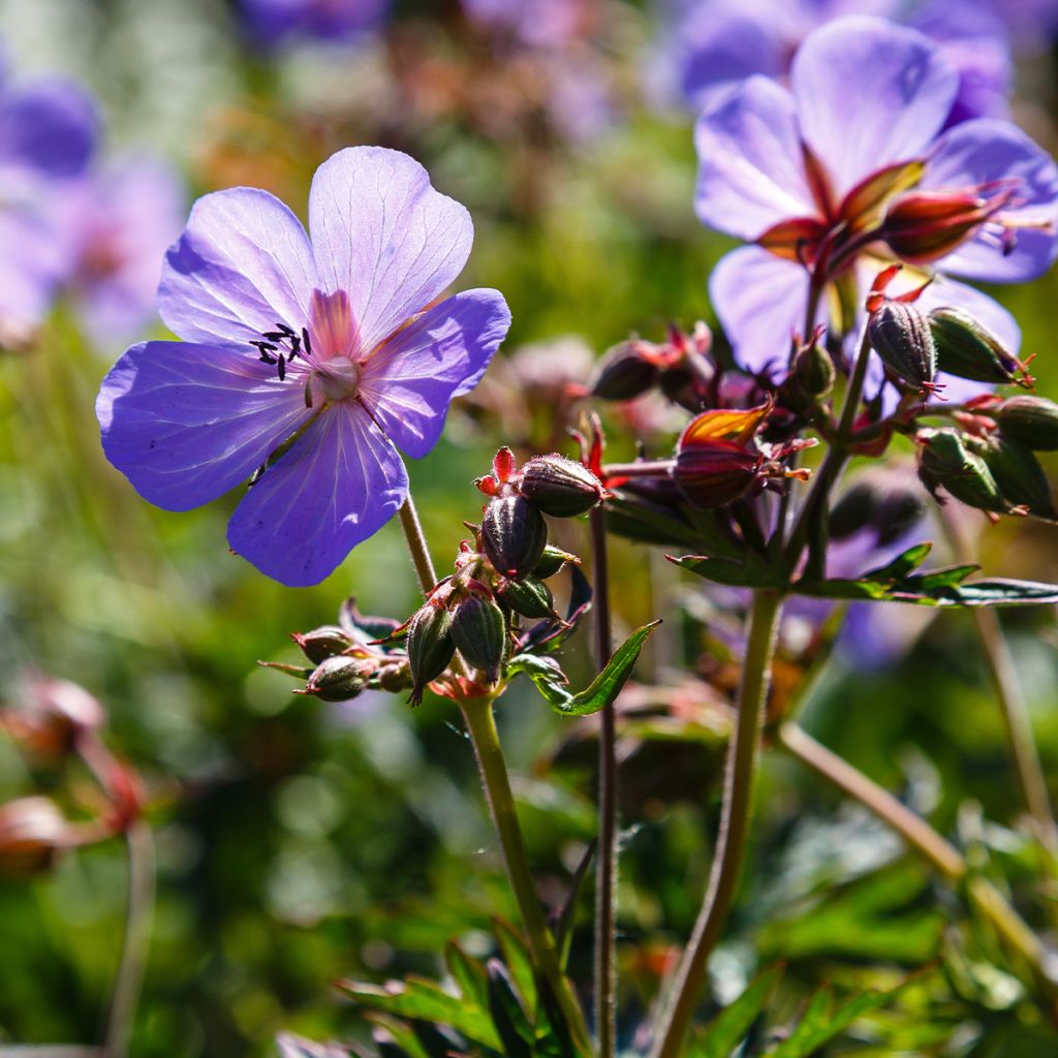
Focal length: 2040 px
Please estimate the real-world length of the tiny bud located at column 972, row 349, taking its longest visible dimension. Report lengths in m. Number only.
0.012
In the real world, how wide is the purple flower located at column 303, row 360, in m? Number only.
0.042
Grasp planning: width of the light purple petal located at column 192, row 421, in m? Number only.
0.017
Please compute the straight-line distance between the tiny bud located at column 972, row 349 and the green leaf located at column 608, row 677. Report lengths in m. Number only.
0.051
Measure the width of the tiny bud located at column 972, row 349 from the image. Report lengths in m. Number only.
0.006
